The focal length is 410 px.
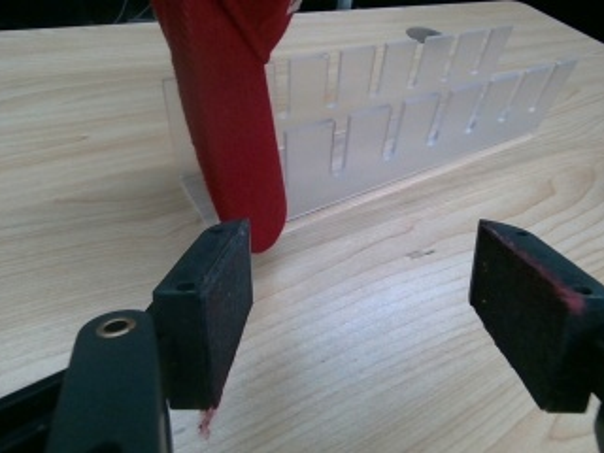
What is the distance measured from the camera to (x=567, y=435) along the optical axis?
7.99 inches

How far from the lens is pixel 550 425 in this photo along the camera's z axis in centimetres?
20.6

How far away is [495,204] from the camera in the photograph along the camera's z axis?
32.1 centimetres

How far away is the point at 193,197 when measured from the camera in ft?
0.962

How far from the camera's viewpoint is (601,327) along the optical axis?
0.222 feet

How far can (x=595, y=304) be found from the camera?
0.218ft
